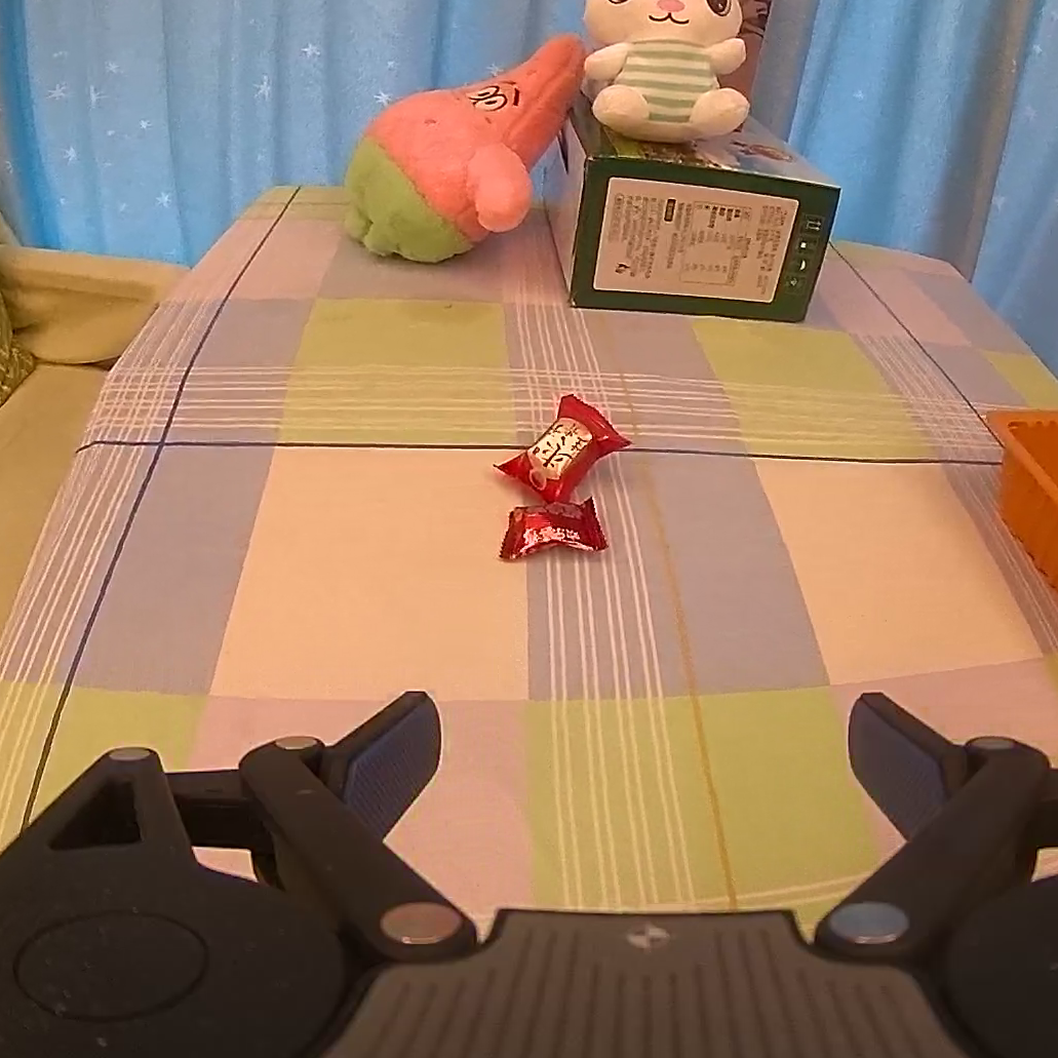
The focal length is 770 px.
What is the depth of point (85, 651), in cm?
29.4
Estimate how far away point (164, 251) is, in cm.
102.9
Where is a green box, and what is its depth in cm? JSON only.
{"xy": [719, 223], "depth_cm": 56.1}
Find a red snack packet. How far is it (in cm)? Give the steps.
Pixel: (554, 464)
Edge pixels: (532, 488), (602, 415)
Span in pixels = √((602 − 532)² + (488 − 415)²) = 101 px
True span ≈ 5.8 cm
Distance = focal length × true span ÷ span in pixels = 770 × 5.8 ÷ 101 = 44.2 cm
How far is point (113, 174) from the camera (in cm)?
92.8
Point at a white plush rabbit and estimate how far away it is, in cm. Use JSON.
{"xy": [663, 18], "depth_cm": 48.4}
